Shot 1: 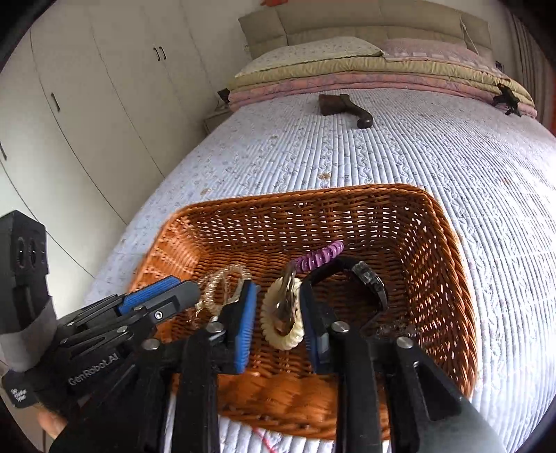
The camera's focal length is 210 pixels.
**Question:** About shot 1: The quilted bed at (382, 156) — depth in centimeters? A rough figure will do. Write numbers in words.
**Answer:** thirty-one centimetres

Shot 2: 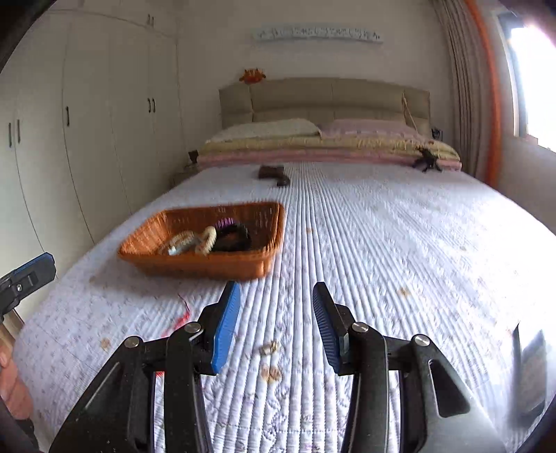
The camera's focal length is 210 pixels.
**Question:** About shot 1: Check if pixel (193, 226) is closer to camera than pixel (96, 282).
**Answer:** yes

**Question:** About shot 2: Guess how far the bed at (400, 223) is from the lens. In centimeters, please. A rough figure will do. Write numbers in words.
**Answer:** forty-four centimetres

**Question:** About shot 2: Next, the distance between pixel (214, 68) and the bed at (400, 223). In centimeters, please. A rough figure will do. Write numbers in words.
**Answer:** two hundred four centimetres

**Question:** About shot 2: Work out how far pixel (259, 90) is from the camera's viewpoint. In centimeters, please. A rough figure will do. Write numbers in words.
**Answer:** one hundred forty-eight centimetres

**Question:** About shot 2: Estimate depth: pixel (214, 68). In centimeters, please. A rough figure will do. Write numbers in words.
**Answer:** one hundred fifty-one centimetres

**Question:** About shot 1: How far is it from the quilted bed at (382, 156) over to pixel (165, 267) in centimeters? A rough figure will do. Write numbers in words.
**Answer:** thirty-six centimetres

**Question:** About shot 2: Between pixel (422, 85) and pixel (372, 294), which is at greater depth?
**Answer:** pixel (422, 85)

